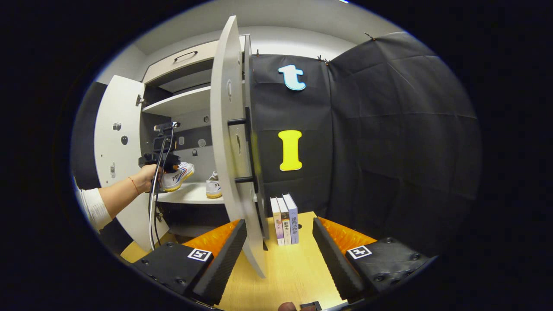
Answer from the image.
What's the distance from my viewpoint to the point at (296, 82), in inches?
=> I'd estimate 35.7 in.
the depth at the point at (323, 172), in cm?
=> 107.8 cm.
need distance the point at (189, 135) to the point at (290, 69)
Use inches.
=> It's about 36.2 in.
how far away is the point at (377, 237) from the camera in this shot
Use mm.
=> It's 584 mm away.
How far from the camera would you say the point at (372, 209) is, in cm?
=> It's roughly 67.5 cm from the lens.
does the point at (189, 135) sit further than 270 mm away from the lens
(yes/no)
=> yes
